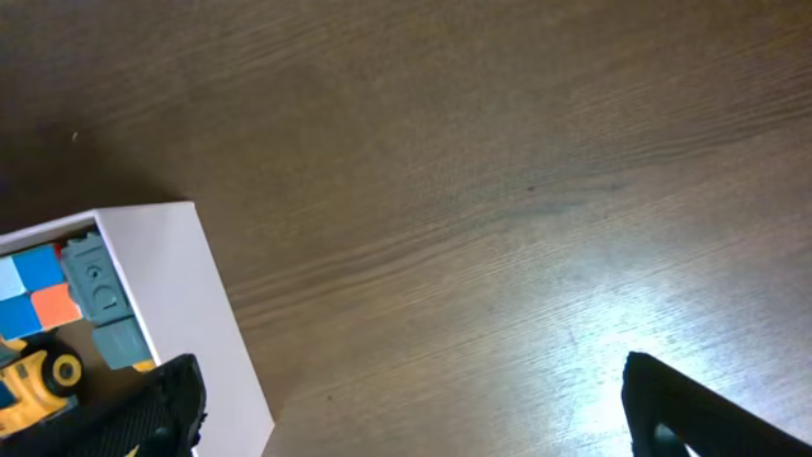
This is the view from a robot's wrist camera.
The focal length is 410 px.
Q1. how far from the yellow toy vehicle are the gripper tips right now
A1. 308 millimeters.

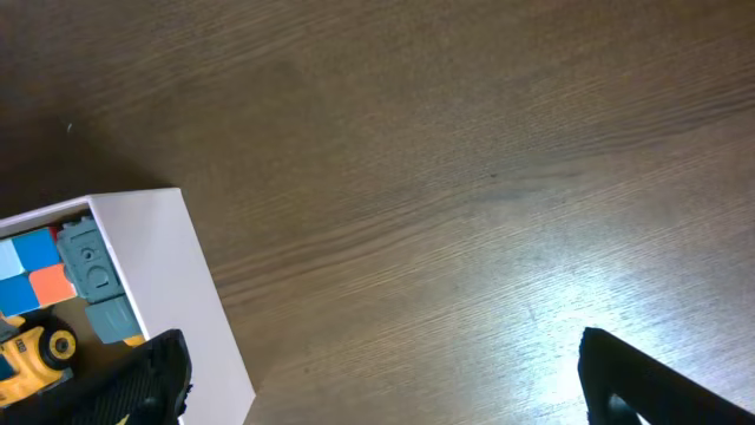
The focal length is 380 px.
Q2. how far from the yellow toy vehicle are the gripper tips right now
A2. 309 millimeters.

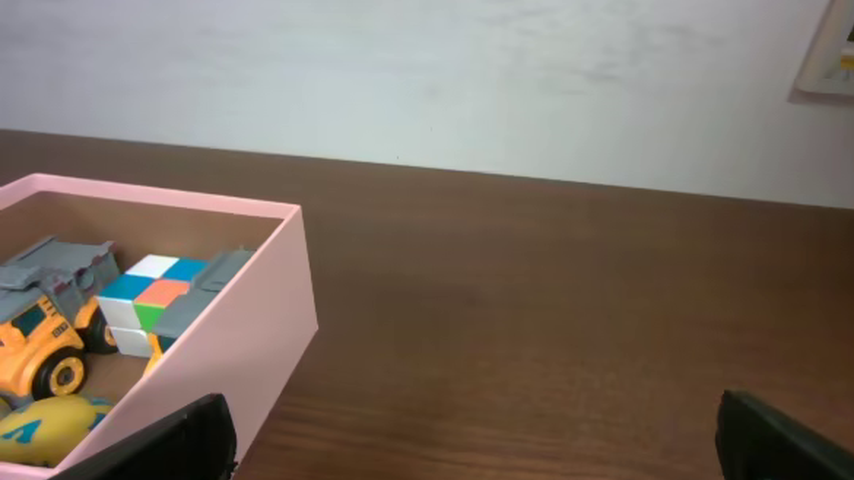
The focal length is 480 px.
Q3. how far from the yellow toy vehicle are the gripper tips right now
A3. 301 millimeters.

